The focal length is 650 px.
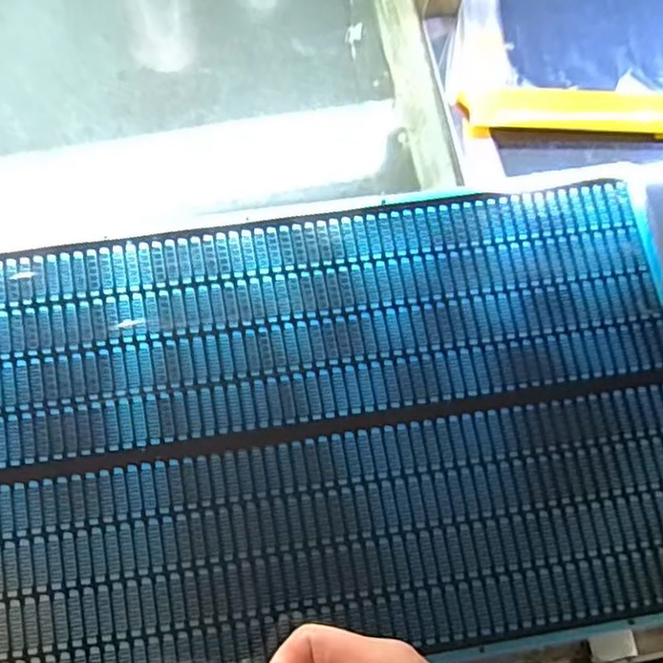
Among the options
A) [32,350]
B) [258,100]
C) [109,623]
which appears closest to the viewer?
[109,623]

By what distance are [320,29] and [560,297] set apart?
10.86 inches

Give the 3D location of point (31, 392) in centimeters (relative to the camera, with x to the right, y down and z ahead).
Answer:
(-20.0, 4.3, 41.9)

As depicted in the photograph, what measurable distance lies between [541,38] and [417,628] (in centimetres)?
44.8

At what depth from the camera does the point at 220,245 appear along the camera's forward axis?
18.62 inches

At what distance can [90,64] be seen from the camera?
0.52 m

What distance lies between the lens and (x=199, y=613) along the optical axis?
37.7 cm

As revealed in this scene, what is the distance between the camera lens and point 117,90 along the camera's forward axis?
516 millimetres

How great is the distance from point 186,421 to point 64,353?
0.09 metres

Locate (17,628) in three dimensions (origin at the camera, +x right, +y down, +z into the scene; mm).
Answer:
(-193, 182, 360)

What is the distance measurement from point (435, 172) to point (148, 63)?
0.751 ft

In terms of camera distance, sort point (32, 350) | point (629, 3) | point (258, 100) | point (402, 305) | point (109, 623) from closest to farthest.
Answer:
point (109, 623) < point (32, 350) < point (402, 305) < point (258, 100) < point (629, 3)

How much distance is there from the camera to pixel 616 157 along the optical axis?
0.54 meters

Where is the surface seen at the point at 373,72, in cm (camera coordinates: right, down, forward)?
(2.9, -18.8, 54.8)

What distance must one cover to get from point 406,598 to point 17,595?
0.24m

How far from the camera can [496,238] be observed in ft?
1.64

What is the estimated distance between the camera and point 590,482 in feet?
1.44

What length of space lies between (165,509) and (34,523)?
0.08 meters

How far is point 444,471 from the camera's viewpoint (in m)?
0.43

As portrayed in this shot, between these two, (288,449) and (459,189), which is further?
(459,189)

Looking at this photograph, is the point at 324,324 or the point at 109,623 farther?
the point at 324,324

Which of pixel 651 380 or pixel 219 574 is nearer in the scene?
pixel 219 574

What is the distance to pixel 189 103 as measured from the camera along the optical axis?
517 millimetres
